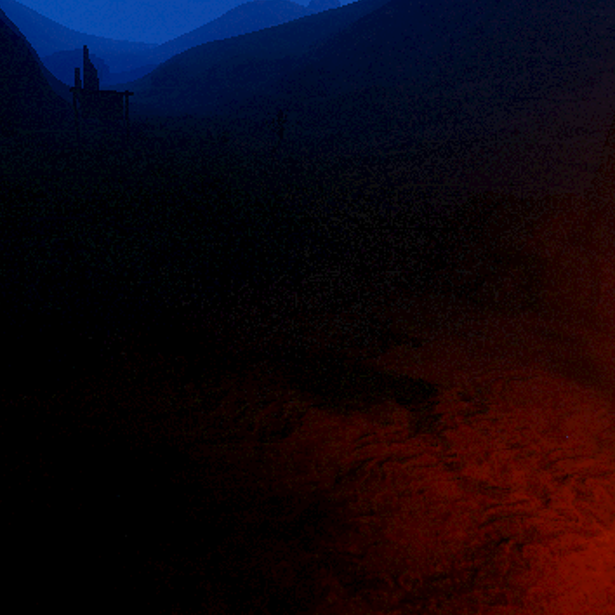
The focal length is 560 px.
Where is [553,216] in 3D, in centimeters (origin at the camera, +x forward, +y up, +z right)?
(1037, 146, 399)

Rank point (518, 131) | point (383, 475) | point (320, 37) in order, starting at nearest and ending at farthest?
1. point (383, 475)
2. point (518, 131)
3. point (320, 37)

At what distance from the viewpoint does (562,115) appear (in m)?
25.7

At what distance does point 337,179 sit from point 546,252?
11568 millimetres

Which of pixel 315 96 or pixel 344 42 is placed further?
pixel 344 42

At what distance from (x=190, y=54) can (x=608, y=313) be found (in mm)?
65943

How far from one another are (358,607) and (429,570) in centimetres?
74

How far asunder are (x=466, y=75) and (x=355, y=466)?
34.2 m

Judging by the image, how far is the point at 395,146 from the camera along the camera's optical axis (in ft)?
90.0

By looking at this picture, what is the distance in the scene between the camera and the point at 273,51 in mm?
59547

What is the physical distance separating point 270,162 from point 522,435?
1888 cm

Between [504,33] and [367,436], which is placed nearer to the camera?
[367,436]

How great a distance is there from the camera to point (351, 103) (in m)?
36.9

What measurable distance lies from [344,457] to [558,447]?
7.90 ft

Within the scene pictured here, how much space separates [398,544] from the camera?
474 centimetres

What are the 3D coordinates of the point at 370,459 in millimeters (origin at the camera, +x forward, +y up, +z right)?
(5788, -1588, 605)

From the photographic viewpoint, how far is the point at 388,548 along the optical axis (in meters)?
4.67

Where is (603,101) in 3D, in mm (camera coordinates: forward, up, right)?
(26058, 8241, 11739)

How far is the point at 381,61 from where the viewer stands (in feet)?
138

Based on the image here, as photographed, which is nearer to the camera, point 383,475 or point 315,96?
point 383,475

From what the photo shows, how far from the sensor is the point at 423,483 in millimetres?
5536

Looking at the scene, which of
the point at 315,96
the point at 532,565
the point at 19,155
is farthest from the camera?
the point at 315,96

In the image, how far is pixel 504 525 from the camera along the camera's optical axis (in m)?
5.15
